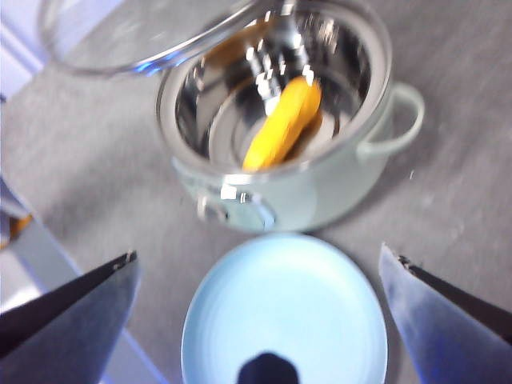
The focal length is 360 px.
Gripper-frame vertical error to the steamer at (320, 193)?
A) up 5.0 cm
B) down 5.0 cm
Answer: B
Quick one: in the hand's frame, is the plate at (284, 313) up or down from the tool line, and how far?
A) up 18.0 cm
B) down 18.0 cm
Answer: B
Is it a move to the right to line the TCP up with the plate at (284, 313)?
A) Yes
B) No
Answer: A
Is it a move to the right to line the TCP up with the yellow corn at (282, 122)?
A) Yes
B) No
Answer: A
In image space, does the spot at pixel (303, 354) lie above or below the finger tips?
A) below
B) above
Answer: A
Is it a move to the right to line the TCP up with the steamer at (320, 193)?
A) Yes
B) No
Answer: A
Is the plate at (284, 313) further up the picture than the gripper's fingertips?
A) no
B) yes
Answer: A
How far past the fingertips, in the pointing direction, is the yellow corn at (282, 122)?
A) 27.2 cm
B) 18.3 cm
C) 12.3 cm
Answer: A
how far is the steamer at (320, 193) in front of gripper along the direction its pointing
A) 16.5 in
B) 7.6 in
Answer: B
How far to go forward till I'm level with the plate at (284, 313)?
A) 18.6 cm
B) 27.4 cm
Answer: A
